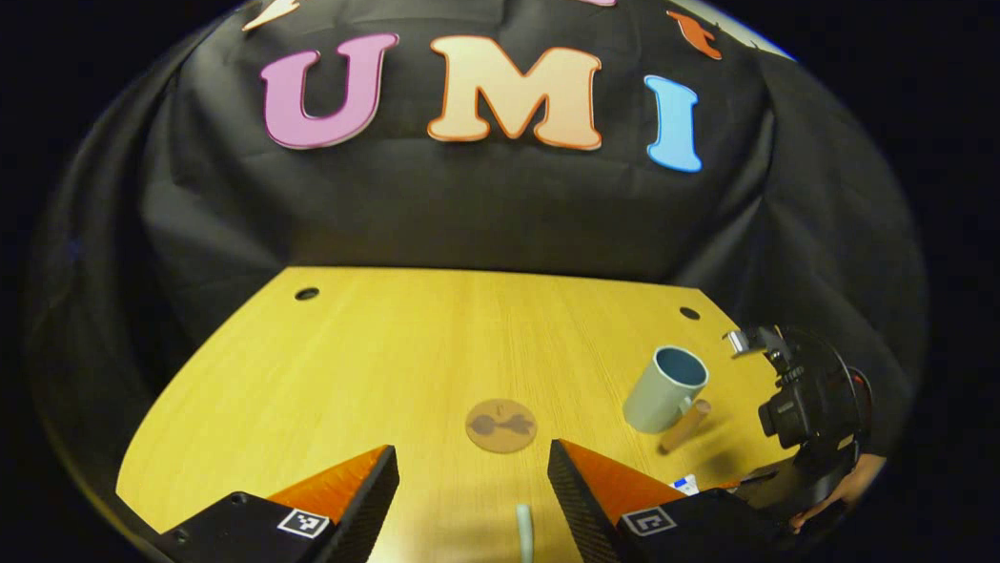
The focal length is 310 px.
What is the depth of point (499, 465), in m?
0.279
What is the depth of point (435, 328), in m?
0.491
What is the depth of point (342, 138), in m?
0.450
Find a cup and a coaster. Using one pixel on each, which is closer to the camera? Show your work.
Cup: pixel (665, 388), depth: about 26.7 cm
Coaster: pixel (500, 426), depth: about 31.9 cm
Comparison: 26.7 < 31.9
Closer to the camera: cup
